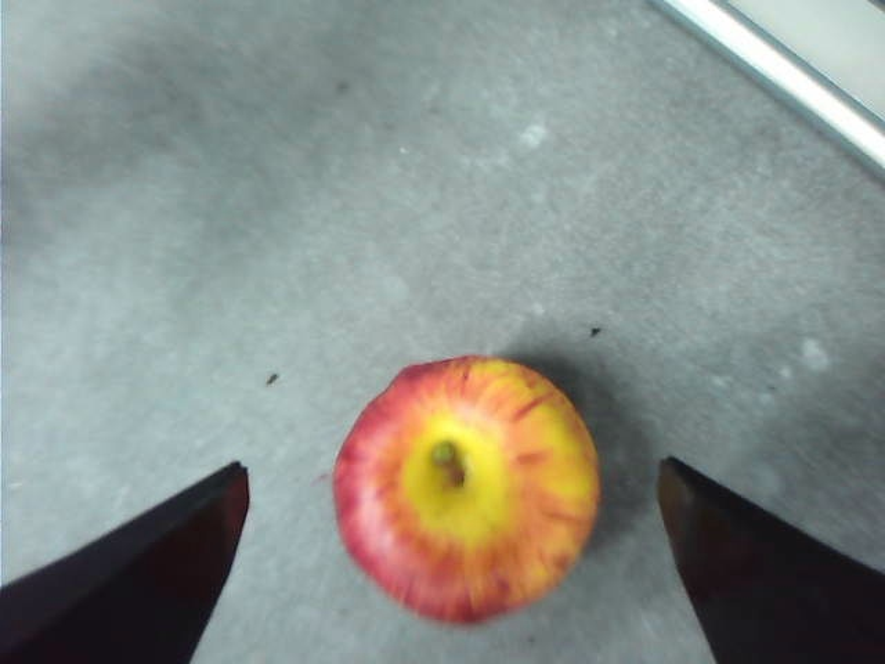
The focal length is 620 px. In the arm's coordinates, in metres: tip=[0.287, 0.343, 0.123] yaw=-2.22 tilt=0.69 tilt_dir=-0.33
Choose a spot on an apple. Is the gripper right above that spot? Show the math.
Apple: pixel (468, 484)
Where the gripper would land: (487, 485)
Offset right in the image ≈ -0.006 m
Offset up in the image ≈ 0.001 m
Image right, in the arm's axes = (cos(yaw), sin(yaw)) = (cos(-2.22), sin(-2.22)) = (-0.605, -0.797)
Image up, in the arm's axes = (-sin(yaw), cos(yaw)) = (0.797, -0.605)
Move = offset right × image right + offset up × image up = -0.006 × (-0.605, -0.797) + 0.001 × (0.797, -0.605) = (0.004, 0.004) m
Target = tip + move = (0.287, 0.343) + (0.004, 0.004) = (0.291, 0.347) m
Distance to move = √(0.004² + 0.004²) = 0.006 m
Lined up (within 0.02 m)? 0.006 < 0.02, so yes
